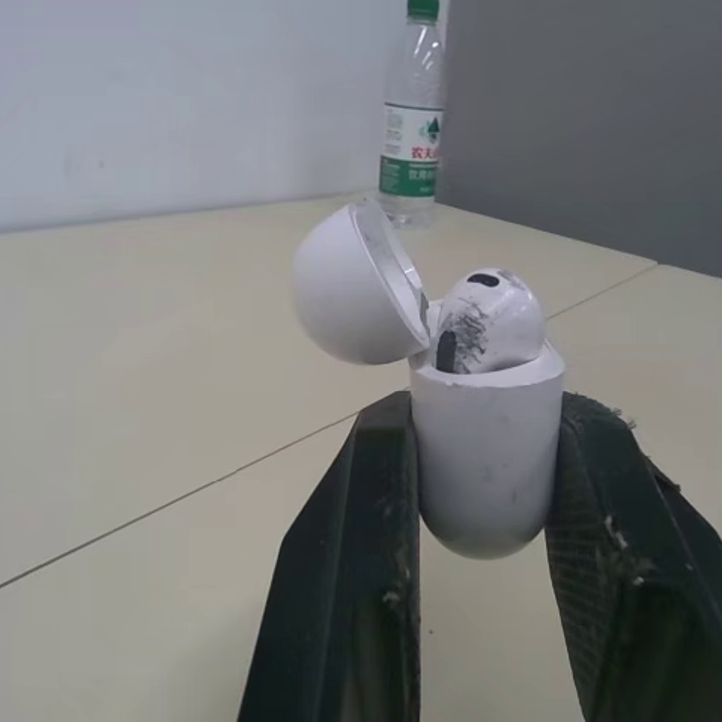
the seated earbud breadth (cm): 1.4
